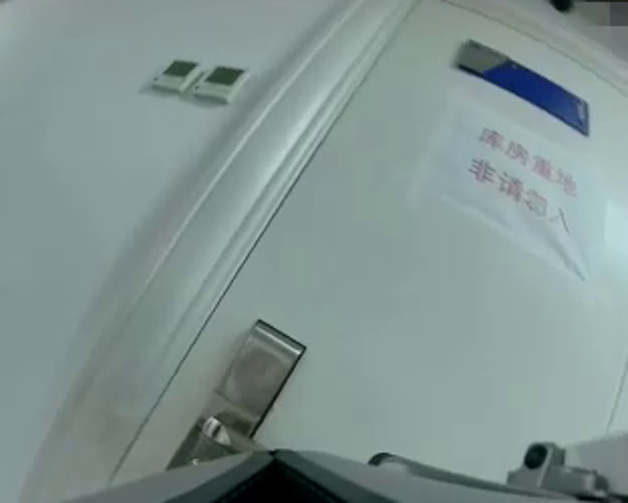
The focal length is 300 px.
farther from camera (the spot at (524, 294) vs the spot at (53, 85)): spot at (53, 85)
lens-to-spot at (39, 230) distance (centimeters): 45
closer to viewer the spot at (186, 188) vs the spot at (101, 65): spot at (186, 188)
the spot at (188, 212) depth (from camera) (centimeters): 43
